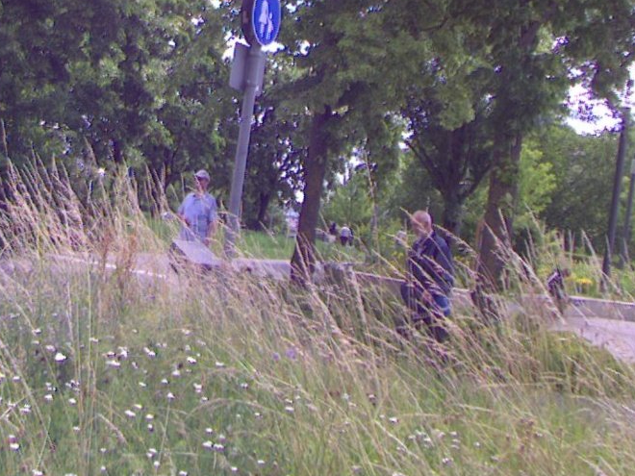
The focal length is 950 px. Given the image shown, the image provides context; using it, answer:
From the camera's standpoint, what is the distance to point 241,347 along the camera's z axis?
5.62m

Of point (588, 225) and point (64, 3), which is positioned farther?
point (588, 225)

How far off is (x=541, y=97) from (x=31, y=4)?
33.4 ft

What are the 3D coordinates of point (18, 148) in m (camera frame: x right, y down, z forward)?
(-5.74, -1.65, 17.63)

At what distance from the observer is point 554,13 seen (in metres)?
13.4

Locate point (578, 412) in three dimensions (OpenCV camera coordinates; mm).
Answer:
(1233, 813, 5110)

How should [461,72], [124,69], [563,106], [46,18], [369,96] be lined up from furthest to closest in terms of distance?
1. [124,69]
2. [46,18]
3. [369,96]
4. [461,72]
5. [563,106]

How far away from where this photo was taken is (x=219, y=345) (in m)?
5.85

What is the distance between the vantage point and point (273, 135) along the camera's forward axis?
157 ft

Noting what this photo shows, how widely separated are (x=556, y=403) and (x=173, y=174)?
139ft

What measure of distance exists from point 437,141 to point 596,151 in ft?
165

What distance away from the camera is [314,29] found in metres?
12.0

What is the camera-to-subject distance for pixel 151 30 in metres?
18.8

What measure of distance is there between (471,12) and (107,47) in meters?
7.69

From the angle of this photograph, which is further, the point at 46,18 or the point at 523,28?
the point at 46,18

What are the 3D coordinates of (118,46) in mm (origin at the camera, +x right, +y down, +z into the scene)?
(-3785, -3530, 17732)

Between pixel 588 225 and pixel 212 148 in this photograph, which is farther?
pixel 588 225

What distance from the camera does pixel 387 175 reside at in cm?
1851

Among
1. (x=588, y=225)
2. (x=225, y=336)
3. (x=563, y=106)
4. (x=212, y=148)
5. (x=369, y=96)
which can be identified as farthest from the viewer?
(x=588, y=225)

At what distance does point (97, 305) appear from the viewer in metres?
5.00

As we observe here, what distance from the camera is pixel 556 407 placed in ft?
17.0

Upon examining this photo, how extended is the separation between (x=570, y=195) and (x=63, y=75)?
64.4 m

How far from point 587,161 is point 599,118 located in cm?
4949
